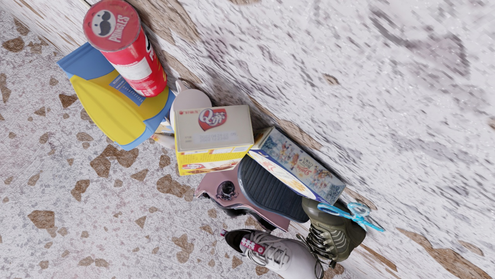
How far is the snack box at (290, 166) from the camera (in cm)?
57.8
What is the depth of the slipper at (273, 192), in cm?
74.0
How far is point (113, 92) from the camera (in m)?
0.667
